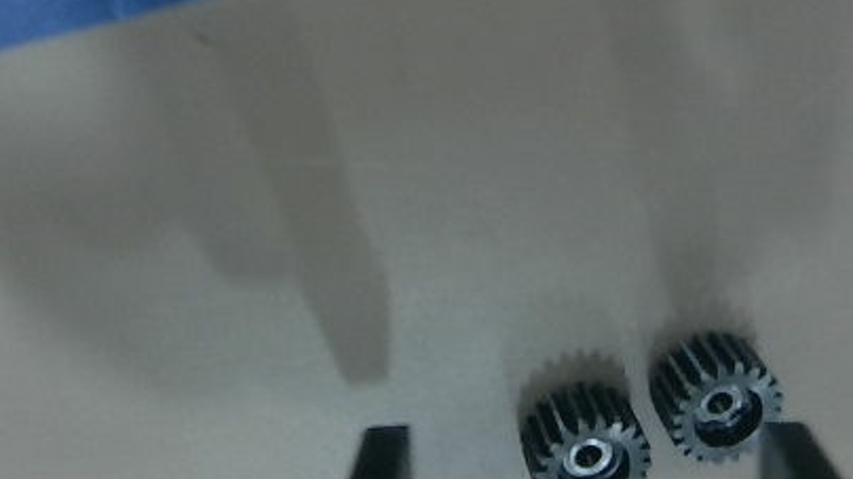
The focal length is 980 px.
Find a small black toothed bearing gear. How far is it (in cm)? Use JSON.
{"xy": [716, 393], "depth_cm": 17.7}
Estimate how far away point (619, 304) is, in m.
0.17
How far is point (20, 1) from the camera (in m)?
0.14
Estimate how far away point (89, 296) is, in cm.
15.1
